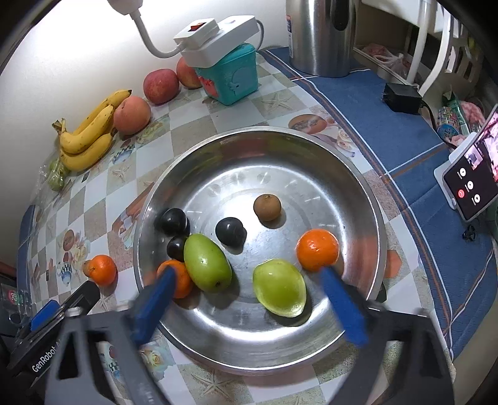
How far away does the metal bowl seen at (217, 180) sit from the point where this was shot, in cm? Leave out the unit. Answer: 21.0
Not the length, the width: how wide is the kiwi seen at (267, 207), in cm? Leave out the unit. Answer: 2.5
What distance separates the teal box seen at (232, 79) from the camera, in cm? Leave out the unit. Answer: 21.8
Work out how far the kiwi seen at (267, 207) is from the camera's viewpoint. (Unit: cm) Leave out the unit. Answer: 16.9
